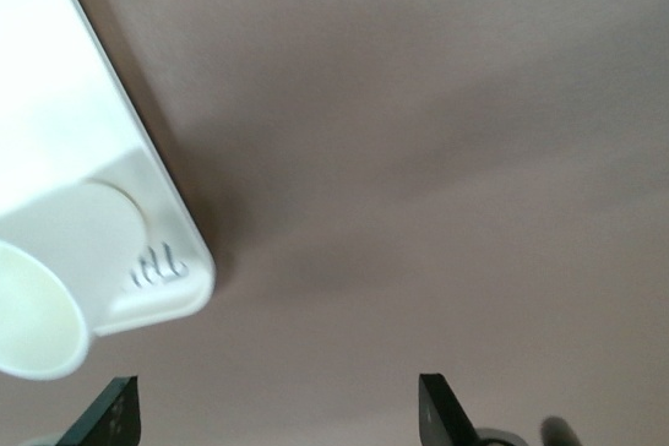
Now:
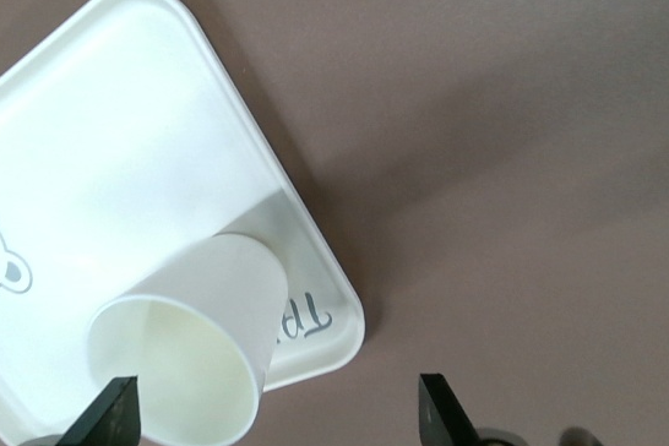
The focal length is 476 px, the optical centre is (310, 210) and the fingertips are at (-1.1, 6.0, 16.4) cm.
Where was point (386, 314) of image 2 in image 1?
[235, 269]
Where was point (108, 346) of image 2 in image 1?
out of view
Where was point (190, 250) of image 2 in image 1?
[49, 197]
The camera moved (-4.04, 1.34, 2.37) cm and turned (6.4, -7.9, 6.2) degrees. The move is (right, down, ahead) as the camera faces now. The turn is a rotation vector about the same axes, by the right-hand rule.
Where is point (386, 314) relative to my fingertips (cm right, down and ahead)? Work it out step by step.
Match in image 1: (235, 269)
Lens distortion: small
Without the rotation = (235, 269) rotated by (-6.4, 7.9, -6.2) degrees = (310, 327)
Disparity in x = 310 - 386 = -76 px
Pixels from centre = 310 - 310 = 0 px
Depth = (focal length × move right - pixels from centre × move ahead) / disparity = (476 × (-4.04) - 0 × 2.37) / (-76) = (-1923.04 - 0) / (-76) = -1923.04 / (-76) = 25.3 cm
Right of the camera = (x - centre x) × depth / focal length = (386 - 310) × 25.3 / 476 = 4.0 cm
Down from the camera = (y - centre y) × depth / focal length = (314 - 210) × 25.3 / 476 = 5.5 cm
From the fingertips = (right, down, depth) - fingertips = (4.0, 5.5, 25.3) - (-1.1, 6.0, 16.4) = (5.1, -0.5, 8.9) cm
Between the fingers? no
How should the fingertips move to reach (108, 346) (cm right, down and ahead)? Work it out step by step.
Match in image 1: out of view, so can't triangulate
Depth ≈ 20.0 cm
Right of the camera = (x - centre x) × depth / focal length = (108 - 310) × 20.0 / 476 = -8.5 cm
Down from the camera = (y - centre y) × depth / focal length = (346 - 210) × 20.0 / 476 = 5.7 cm
From the fingertips = (right, down, depth) - fingertips = (-8.5, 5.7, 20.0) - (-1.1, 6.0, 16.4) = (-7.4, -0.3, 3.6) cm
Between the fingers? no
